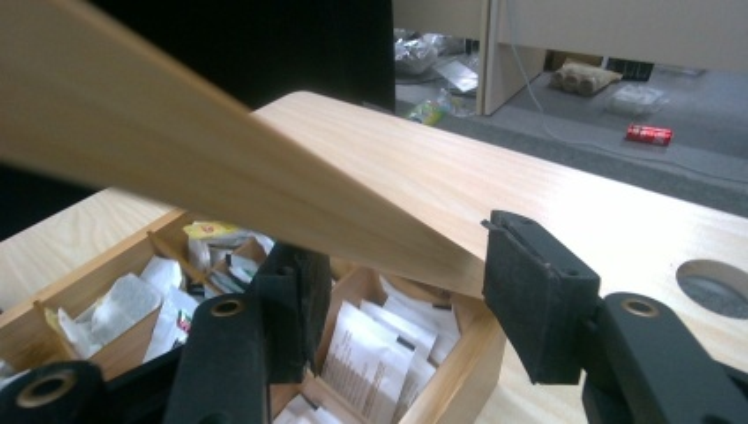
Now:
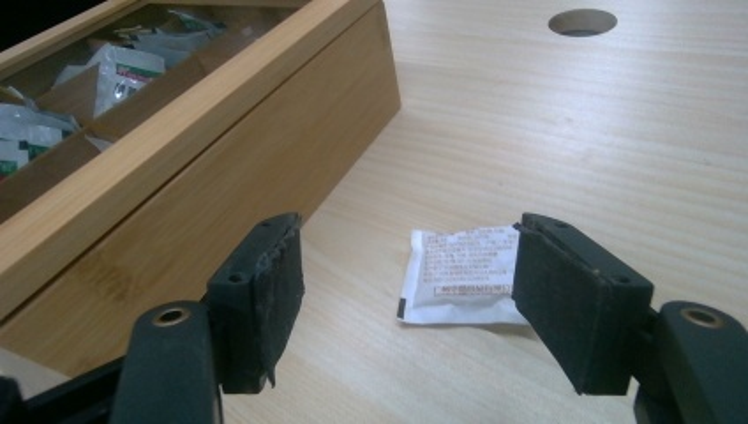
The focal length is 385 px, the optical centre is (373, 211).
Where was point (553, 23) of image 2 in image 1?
[681, 271]
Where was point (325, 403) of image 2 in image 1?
out of view
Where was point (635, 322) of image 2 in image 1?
on the gripper
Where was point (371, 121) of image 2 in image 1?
out of view
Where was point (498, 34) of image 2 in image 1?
[612, 277]
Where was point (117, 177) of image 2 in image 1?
out of view
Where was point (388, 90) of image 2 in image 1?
[490, 383]
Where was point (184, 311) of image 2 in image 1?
on the gripper
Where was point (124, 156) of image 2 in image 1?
out of view
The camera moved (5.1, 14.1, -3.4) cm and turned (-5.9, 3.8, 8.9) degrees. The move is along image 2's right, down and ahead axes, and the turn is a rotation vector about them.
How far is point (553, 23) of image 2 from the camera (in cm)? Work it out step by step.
In image 1: (681, 271)
Lens distortion: small
Corrected for the turn = (681, 271) rotated by (5.9, -3.8, -8.9) degrees = (642, 185)
Disparity in y = 185 - 23 = 162 px
Pixels from centre = 185 - 211 = -26 px
Depth = (focal length * move down - pixels from centre * move ahead) / disparity = (385 * 14.1 - (-26) * (-3.4)) / 162 = (5428.5 - 88.4) / 162 = 5340.1 / 162 = 33.0 cm
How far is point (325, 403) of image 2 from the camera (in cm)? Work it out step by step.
In image 1: out of view, so can't triangulate
Estimated depth: about 15.3 cm
